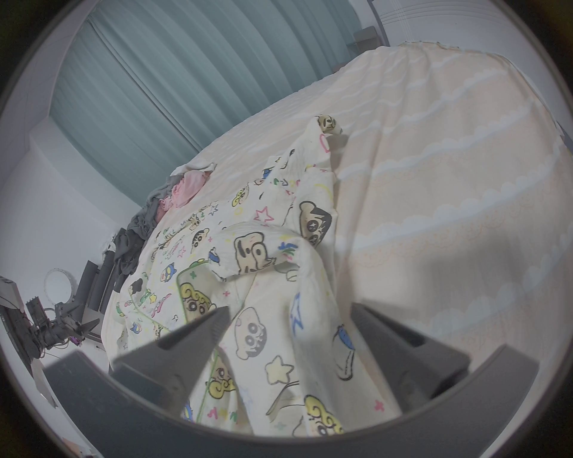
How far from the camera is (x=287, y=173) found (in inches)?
7.05

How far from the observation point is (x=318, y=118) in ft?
0.538

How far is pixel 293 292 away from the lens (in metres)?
0.119

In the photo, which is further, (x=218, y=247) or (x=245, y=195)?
(x=245, y=195)

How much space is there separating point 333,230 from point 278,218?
65 millimetres

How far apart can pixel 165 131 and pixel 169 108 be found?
9.68 inches

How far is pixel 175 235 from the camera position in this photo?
31.9 centimetres

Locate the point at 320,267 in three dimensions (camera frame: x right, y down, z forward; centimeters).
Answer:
(1.9, 2.2, 8.5)

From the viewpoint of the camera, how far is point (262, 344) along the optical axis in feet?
0.340

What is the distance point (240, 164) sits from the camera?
356 mm

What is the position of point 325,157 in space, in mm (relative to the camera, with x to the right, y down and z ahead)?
(45, -82, 164)

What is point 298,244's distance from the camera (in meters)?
0.093

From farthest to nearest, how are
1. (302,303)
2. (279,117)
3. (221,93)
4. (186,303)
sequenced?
(221,93), (279,117), (186,303), (302,303)

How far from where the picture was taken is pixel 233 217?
0.710 ft

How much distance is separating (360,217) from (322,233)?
1.53 inches

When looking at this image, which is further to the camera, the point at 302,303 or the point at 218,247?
the point at 218,247

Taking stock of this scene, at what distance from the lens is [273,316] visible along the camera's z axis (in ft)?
0.376

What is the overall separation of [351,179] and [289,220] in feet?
0.262

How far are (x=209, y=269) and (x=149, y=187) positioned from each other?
236.7cm

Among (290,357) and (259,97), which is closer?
(290,357)

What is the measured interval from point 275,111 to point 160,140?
139.3cm

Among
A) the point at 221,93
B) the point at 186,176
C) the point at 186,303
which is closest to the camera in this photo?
the point at 186,303

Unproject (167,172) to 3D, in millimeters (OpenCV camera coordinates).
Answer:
(-1400, -670, 1471)
